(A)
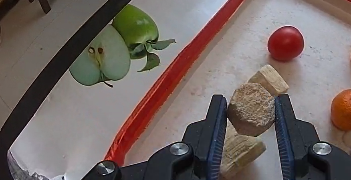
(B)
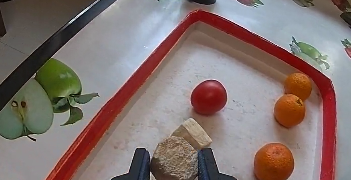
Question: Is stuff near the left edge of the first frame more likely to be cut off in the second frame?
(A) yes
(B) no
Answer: A

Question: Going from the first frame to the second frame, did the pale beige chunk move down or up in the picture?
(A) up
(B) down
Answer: B

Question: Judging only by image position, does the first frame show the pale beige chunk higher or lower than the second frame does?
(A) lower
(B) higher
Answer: B

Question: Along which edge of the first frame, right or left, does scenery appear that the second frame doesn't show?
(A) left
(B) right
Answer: A

